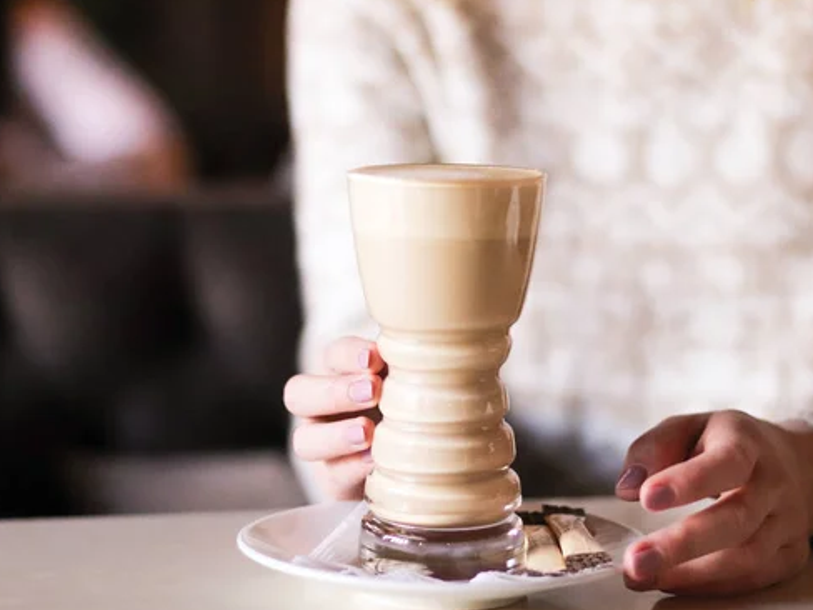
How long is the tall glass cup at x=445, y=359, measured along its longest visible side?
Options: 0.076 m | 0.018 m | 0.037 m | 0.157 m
0.157 m

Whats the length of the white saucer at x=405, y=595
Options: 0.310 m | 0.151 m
0.151 m

